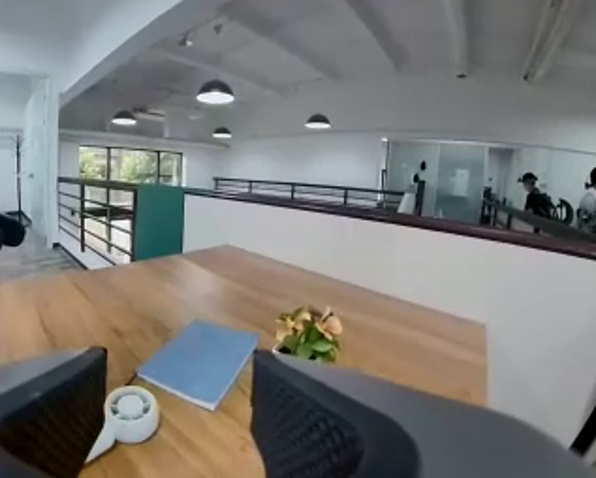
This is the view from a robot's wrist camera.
Which of these is closer to the viewer: the point at x=76, y=302 or the point at x=27, y=264?
=> The point at x=76, y=302
Can you tell how much farther the camera is from the point at x=106, y=95 than from the point at x=249, y=339?
=> Approx. 12.6 feet
For the point at x=78, y=111 and the point at x=247, y=398, which is farther from the camera?
=> The point at x=78, y=111
What distance is the point at x=61, y=271 from the camera at?
=> Approx. 7.4 feet
I want to know how far the point at x=61, y=271 is from the point at x=76, y=302.
=> Approx. 8.4 feet
